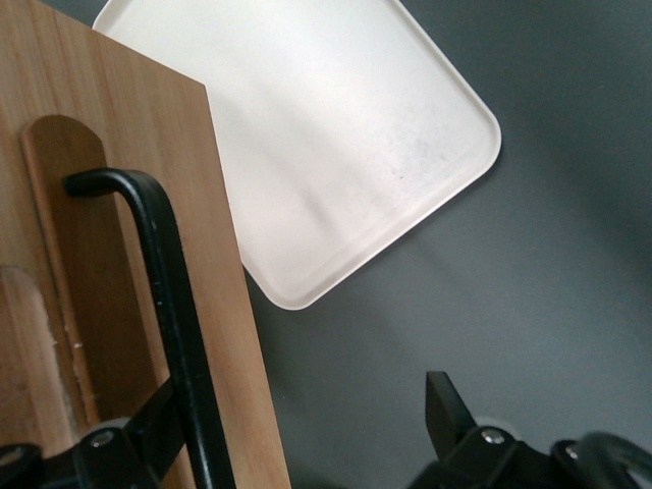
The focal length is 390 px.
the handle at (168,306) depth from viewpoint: 11.9 cm.
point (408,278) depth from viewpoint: 37.3 cm.
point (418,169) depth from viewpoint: 35.4 cm.
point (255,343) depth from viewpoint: 22.1 cm.
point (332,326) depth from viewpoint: 40.2 cm.
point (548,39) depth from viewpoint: 31.1 cm.
